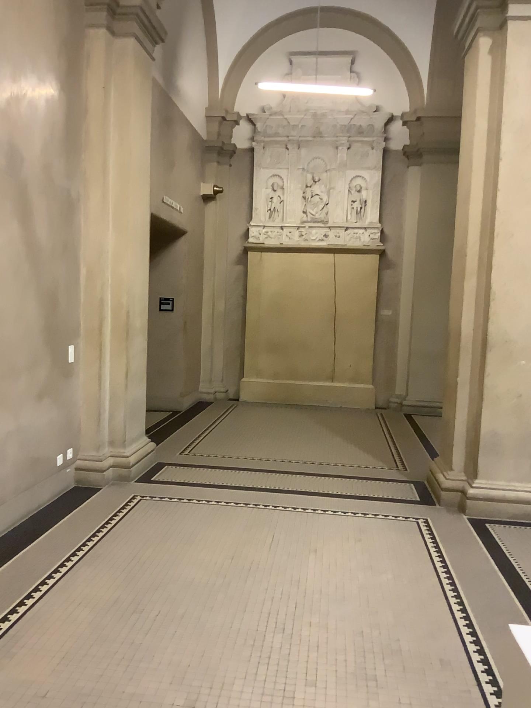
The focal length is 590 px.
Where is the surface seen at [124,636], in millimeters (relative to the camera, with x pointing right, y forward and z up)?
(-675, 2836, -1398)

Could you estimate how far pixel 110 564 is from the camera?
3.59 metres

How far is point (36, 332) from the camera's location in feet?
14.5

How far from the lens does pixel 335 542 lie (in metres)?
4.05

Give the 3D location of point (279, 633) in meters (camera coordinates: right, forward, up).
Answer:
(0.07, 2.91, -1.42)

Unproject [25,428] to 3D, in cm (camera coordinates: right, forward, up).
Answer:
(-174, 428, -60)

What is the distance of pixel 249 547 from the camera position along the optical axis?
391 cm

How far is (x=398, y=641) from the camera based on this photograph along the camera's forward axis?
288cm

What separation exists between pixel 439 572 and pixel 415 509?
111 centimetres

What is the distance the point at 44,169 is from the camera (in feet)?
14.7

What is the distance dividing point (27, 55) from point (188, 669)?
395cm

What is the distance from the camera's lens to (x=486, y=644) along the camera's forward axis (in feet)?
9.24

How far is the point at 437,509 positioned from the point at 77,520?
2.79 m

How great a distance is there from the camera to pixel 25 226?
163 inches

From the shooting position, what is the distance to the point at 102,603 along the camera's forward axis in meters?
3.13

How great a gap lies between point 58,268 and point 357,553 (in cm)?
324
